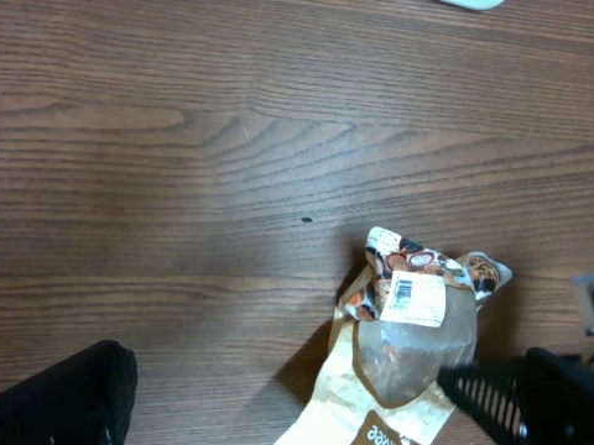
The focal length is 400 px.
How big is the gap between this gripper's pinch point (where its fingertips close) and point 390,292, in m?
0.193

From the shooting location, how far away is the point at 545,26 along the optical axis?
34.8 centimetres

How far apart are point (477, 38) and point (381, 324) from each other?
0.257m

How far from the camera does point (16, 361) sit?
11.52 inches

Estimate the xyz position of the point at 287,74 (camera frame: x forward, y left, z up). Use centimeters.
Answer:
(31.3, 0.7, 11.5)

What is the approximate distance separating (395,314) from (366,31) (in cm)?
22.5

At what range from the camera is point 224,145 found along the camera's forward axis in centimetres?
30.8

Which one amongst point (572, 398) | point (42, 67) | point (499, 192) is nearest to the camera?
point (572, 398)

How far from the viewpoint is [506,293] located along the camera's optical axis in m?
0.355

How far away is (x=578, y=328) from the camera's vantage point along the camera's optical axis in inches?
14.56

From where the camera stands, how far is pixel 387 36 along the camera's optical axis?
1.066 ft

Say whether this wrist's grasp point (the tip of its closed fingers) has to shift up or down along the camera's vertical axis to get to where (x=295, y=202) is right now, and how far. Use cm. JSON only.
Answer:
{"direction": "up", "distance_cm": 5.0}

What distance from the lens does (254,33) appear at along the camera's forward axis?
308 mm

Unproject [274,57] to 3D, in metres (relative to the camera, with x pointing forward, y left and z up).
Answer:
(0.311, 0.017, 0.127)

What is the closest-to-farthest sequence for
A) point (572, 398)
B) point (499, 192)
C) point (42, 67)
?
point (572, 398) → point (42, 67) → point (499, 192)

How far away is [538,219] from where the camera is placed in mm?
356

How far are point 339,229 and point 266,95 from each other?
11.9 centimetres

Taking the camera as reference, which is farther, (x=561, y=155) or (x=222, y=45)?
(x=561, y=155)

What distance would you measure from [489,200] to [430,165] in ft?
0.217

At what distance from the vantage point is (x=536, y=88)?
0.350 metres

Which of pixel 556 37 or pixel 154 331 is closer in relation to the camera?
pixel 154 331

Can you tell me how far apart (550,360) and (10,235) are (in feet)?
1.068

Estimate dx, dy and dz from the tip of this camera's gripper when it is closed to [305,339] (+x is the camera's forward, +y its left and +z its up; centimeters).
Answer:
(23.1, -0.2, -6.1)

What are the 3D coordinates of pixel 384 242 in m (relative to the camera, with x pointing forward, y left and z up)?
(0.273, -0.060, -0.014)

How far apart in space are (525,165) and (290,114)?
0.218m

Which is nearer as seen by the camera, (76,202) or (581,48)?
(76,202)

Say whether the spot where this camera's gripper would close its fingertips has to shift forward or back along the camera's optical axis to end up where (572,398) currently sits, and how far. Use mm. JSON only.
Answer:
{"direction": "back", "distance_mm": 23}
